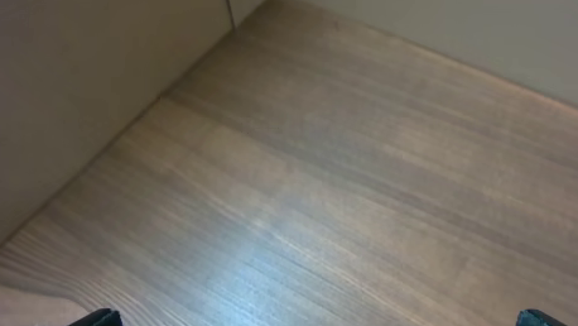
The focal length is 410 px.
> If I'm looking through this camera, how far away is the spot at (241, 119)?
Roughly 58.0 cm from the viewpoint.
> Which object, the spot at (406, 182) or the spot at (34, 15), has more distance to the camera?
the spot at (406, 182)
> Estimate how far the spot at (293, 49) lies from the spot at (443, 236) in the physical scene.
About 36.6 cm apart.
> How far into the scene is the spot at (293, 49), counting from the camera?
It's roughly 64.8 cm from the lens.
> Tell me how far into the scene the spot at (306, 216) sits, measured from the camera.
Estimated at 48.5 cm.
> The spot at (88, 126) — depth?
About 53.8 cm.
> How far from the camera would you say the spot at (443, 236) is?
45.2 cm.
> Can you estimate how far the spot at (34, 15) is from the spot at (306, 216)?
I get 34.6 cm.
